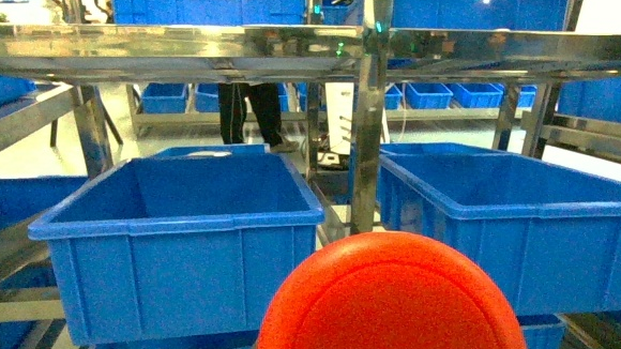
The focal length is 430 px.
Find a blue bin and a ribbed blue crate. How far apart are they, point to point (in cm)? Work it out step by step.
Blue bin: at (557, 233), depth ≈ 59.7 cm
Ribbed blue crate: at (169, 248), depth ≈ 53.0 cm
Offset across the image ≈ 51.7 cm
Depth offset = 59.7 − 53.0 = 6.7 cm
Total distance = √(offset across the image² + depth offset²) = √(51.7² + 6.7²) = 52.1 cm
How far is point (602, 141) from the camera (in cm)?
115.4
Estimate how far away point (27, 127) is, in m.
0.967
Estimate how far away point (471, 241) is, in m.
0.590
